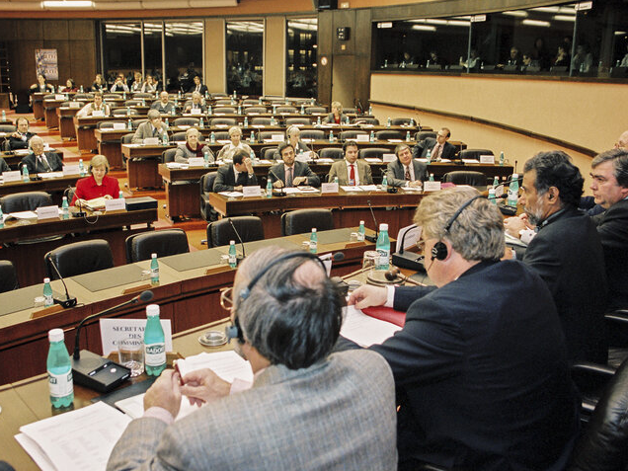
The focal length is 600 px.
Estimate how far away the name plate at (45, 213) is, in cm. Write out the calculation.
Opposite edges: (35, 213), (59, 210)
Actual size ≈ 21.1 cm
Apparent size = √((59 - 35)² + (213 - 210)²) = 24 px
Distance from the camera = focal length · actual size / apparent size = 600 · 21.1 / 24 = 527.5 cm
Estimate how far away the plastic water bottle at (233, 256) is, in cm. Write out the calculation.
Opposite edges: (232, 240), (232, 268)
Actual size ≈ 18.4 cm
Apparent size = 268 - 240 = 28 px
Distance from the camera = focal length · actual size / apparent size = 600 · 18.4 / 28 = 394.3 cm
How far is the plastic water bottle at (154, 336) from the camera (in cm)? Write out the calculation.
Opposite edges: (152, 304), (155, 376)
Actual size ≈ 27.3 cm
Apparent size = √((155 - 152)² + (376 - 304)²) = 72 px
Distance from the camera = focal length · actual size / apparent size = 600 · 27.3 / 72 = 227.5 cm
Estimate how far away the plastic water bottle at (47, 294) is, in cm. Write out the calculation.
Opposite edges: (45, 277), (49, 306)
Actual size ≈ 15.9 cm
Apparent size = √((49 - 45)² + (306 - 277)²) = 29 px
Distance from the camera = focal length · actual size / apparent size = 600 · 15.9 / 29 = 329.0 cm
